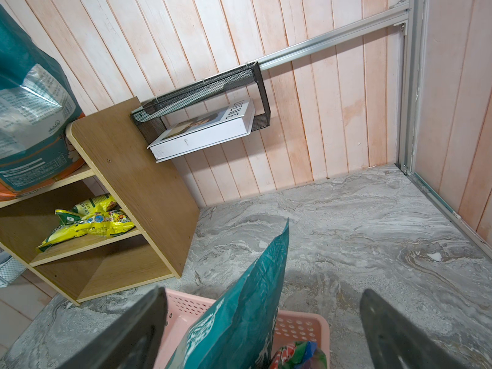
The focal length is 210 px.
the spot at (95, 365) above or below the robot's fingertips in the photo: below
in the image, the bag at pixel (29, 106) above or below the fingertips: above
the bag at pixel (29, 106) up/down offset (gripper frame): up by 4.4 cm
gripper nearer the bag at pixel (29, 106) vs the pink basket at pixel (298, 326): the pink basket
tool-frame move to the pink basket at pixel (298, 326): right by 5.4 cm, down by 24.5 cm and forward by 13.3 cm
